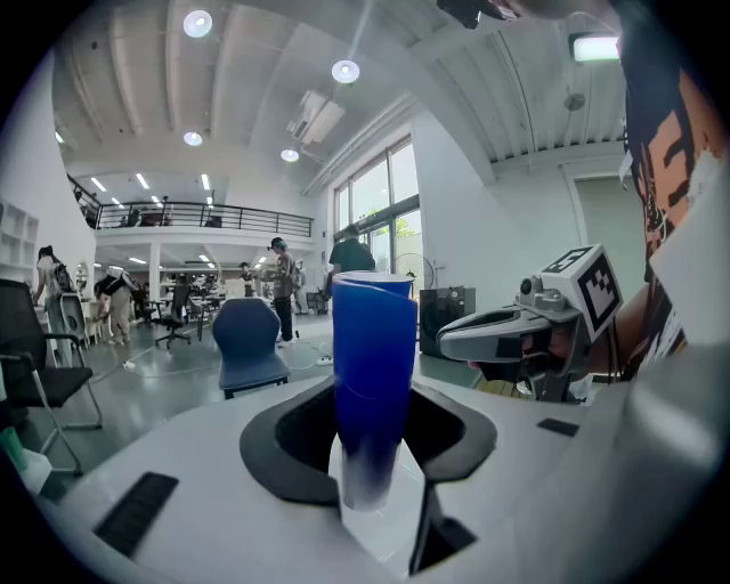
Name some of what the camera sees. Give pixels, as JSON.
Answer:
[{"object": "blue cup", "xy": [373, 375]}]

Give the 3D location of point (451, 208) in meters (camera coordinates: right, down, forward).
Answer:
(1.402, -1.391, 2.537)

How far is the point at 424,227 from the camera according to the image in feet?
9.577

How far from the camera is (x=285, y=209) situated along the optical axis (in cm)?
545.0

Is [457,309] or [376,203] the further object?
[376,203]

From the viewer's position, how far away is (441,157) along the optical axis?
2498 millimetres

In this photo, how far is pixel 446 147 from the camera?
2394 millimetres

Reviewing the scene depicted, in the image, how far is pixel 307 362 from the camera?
1947 millimetres

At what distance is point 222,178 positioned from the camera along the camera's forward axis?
4.036m

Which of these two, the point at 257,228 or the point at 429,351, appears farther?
the point at 257,228

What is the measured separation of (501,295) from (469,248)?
86.2cm

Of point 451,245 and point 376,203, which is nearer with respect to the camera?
point 451,245

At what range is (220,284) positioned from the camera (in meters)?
4.426

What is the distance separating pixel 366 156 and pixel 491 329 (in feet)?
17.584

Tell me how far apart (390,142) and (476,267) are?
3.720m

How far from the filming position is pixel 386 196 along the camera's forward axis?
3.961m

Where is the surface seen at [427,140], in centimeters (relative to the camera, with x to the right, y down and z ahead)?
(118.4, -296.5, 263.7)

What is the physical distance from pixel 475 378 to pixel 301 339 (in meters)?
2.630
